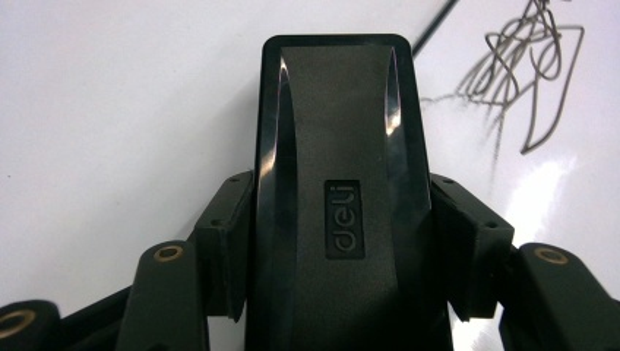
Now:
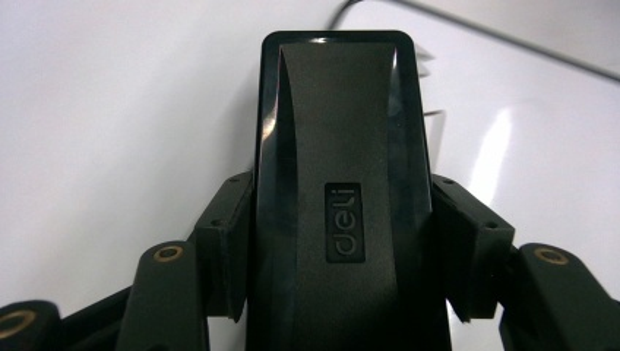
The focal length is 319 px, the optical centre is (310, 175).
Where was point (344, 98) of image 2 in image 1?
moved
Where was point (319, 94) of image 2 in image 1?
moved
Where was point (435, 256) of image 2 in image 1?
on the gripper
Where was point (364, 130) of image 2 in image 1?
moved
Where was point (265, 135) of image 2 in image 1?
moved
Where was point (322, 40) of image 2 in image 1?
moved
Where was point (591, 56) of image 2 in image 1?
out of view
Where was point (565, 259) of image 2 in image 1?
on the gripper
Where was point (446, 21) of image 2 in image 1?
out of view
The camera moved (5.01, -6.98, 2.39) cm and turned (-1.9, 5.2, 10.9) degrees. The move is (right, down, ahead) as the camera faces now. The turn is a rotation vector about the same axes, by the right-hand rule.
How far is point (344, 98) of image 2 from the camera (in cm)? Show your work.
Same point in image 1: it moved, so can't triangulate
Depth ≈ 8.7 cm
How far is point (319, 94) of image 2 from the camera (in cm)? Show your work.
Same point in image 1: it moved, so can't triangulate
Depth ≈ 8.7 cm
